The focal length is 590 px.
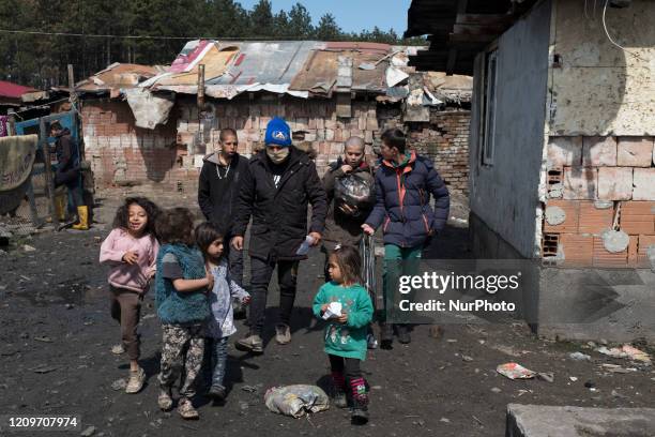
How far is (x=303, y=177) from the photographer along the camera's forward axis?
16.4 ft

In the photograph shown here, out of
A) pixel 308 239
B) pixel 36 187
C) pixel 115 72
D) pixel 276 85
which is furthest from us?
pixel 115 72

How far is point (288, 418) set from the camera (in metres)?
3.79

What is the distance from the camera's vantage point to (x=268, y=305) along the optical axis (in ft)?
21.2

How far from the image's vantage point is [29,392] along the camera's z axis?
4.12 m

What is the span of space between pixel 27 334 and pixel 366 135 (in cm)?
1089

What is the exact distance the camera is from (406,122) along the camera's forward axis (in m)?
15.4

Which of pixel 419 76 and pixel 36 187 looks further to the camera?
pixel 419 76

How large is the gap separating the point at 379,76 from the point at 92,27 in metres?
30.7

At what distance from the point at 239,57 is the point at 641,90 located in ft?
45.4

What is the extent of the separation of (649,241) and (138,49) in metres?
40.9

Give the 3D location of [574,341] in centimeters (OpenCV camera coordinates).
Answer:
(221, 110, 531)

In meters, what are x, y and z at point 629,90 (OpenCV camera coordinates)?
(2.59, -1.10, 5.08)

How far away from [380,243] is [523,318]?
4227 mm

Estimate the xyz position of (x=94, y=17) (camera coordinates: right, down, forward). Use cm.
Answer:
(-1527, -1316, 3891)

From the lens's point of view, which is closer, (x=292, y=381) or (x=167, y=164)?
(x=292, y=381)

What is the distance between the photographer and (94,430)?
3557mm

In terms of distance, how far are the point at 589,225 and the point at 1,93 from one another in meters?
23.4

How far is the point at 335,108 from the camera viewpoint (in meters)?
15.0

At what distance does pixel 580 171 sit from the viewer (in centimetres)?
525

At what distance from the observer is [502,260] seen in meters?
6.67

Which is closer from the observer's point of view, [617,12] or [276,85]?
[617,12]

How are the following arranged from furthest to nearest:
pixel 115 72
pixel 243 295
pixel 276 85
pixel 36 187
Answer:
pixel 115 72 → pixel 276 85 → pixel 36 187 → pixel 243 295
